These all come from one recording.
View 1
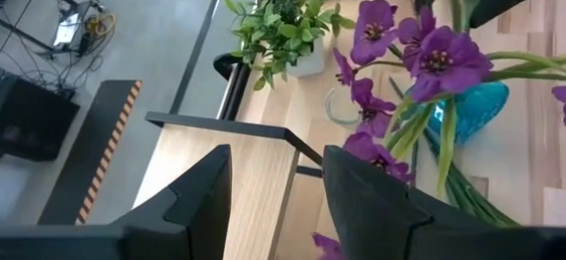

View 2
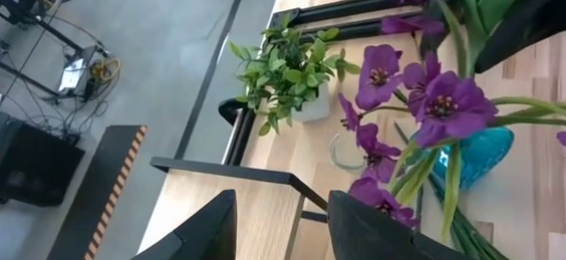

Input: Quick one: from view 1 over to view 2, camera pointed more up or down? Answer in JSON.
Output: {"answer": "up"}
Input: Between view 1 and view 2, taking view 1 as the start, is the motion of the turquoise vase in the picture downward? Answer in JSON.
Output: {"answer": "yes"}
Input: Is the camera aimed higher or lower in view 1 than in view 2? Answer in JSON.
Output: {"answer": "lower"}
